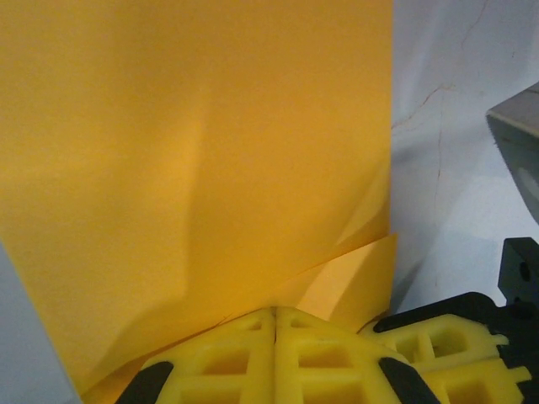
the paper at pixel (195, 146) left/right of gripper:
left
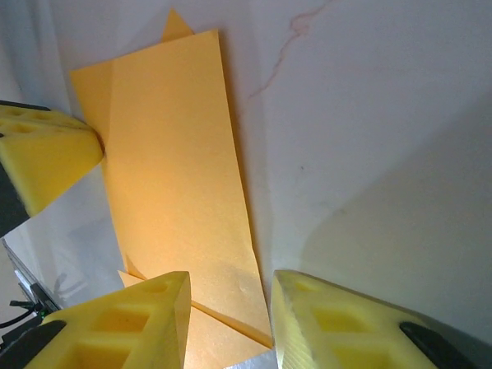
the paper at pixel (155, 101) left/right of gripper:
left
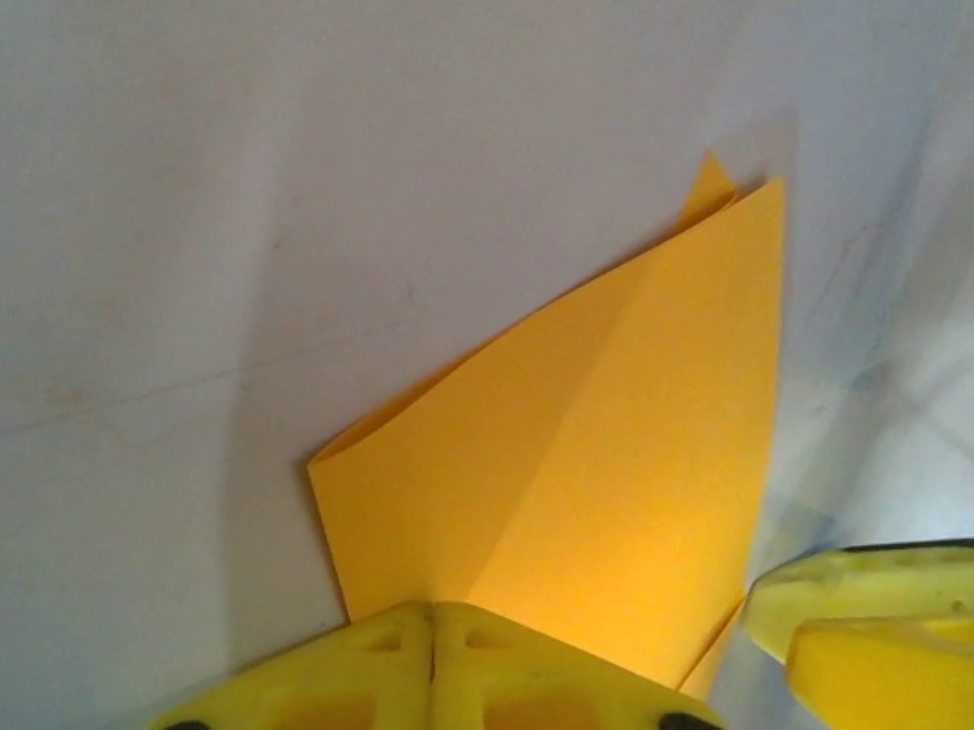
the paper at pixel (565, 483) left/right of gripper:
right
